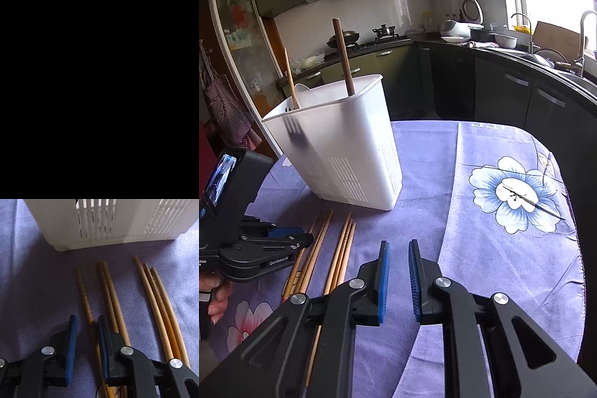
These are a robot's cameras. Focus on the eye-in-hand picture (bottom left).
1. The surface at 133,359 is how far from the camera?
~0.075 m.
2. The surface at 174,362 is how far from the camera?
~0.072 m.
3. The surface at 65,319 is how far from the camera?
~0.135 m.
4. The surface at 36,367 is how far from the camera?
~0.066 m.
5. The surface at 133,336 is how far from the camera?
~0.135 m.
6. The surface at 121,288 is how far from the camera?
~0.141 m.
